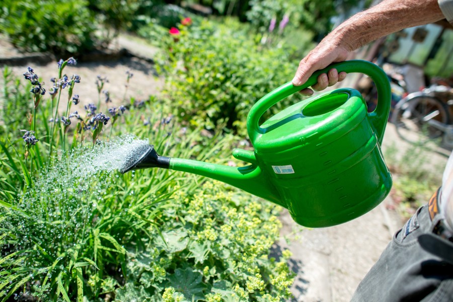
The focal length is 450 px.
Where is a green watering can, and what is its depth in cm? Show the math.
Position in the image: (308, 153)
Endpoints: (121, 171), (381, 139)
Size in pixels = √((381 − 121)² + (171 − 139)²) = 262 px
Actual size ≈ 56.1 cm
Distance = focal length × actual size / size in pixels = 450 × 56.1 / 262 = 96.4 cm
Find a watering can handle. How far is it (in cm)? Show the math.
Position in the image: (341, 67)
Endpoints: (250, 109), (389, 86)
Size in pixels = √((389 − 250)² + (109 − 86)²) = 141 px
Actual size ≈ 31.4 cm
Distance = focal length × actual size / size in pixels = 450 × 31.4 / 141 = 100.2 cm
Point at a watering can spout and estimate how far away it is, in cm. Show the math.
Position in the image: (215, 171)
Endpoints: (135, 157), (276, 187)
Size in pixels = √((276 − 135)² + (187 − 157)²) = 144 px
Actual size ≈ 32.6 cm
Distance = focal length × actual size / size in pixels = 450 × 32.6 / 144 = 101.9 cm
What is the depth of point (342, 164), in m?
0.919
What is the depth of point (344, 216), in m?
0.966
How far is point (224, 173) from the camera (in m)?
1.015
